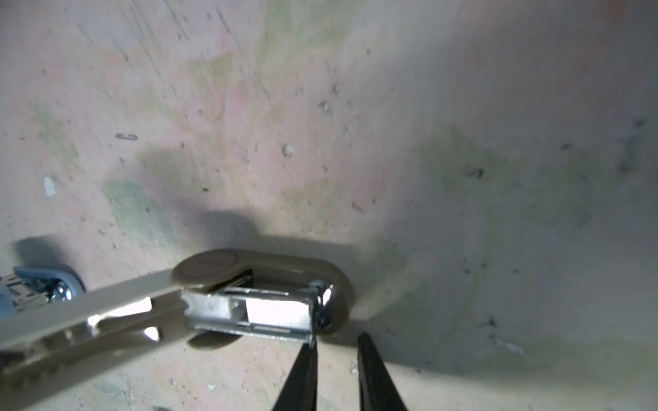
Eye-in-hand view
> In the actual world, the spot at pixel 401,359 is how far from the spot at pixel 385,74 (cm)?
9.7 centimetres.
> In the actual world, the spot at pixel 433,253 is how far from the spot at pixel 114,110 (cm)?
14.2 centimetres.
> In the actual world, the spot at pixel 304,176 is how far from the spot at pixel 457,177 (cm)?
5.0 centimetres.
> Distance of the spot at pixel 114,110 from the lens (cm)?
10.1 centimetres.
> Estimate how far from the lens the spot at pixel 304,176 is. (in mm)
84 millimetres.
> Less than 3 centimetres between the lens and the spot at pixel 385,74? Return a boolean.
False
